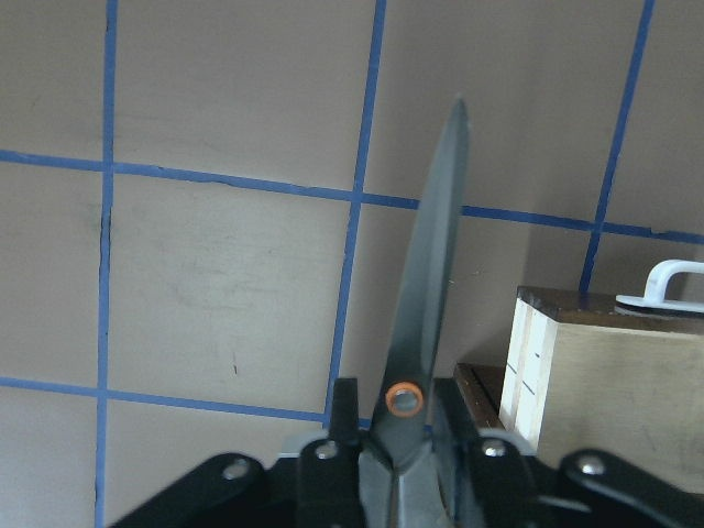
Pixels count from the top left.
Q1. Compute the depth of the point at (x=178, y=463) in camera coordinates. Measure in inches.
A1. 22.2

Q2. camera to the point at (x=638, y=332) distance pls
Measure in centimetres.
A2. 36.3

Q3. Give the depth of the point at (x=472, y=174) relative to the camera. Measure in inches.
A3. 19.6

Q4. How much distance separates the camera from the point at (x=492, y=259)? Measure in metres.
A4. 0.516

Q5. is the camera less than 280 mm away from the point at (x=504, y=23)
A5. No

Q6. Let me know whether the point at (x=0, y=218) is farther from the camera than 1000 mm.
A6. No

